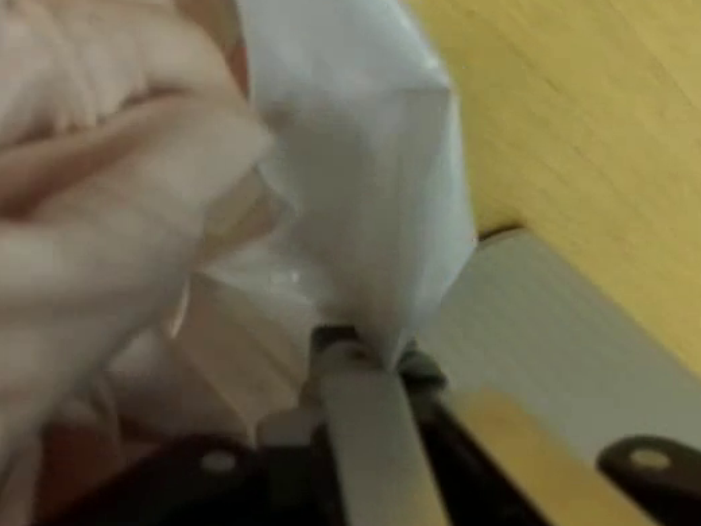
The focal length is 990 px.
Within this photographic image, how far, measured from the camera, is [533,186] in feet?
1.122

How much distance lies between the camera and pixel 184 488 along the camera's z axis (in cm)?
11.0

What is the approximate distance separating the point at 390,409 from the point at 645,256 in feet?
0.936

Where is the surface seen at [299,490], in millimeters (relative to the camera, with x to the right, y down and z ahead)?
(-6, 28, 122)

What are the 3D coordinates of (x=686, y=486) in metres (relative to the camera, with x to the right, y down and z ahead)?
(0.039, 0.026, 0.124)

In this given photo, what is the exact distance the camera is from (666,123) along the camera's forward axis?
0.351 meters

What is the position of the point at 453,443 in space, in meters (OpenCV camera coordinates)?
(0.013, 0.024, 0.136)

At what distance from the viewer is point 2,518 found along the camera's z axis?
17.8 cm

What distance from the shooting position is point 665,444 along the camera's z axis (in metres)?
0.135

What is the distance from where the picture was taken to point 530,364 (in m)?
0.308

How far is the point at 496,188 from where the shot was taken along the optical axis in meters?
0.334

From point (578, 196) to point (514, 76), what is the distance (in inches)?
2.78

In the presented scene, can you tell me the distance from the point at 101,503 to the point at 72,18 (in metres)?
0.104

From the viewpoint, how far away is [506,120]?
1.027 ft

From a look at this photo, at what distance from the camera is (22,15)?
17.6cm
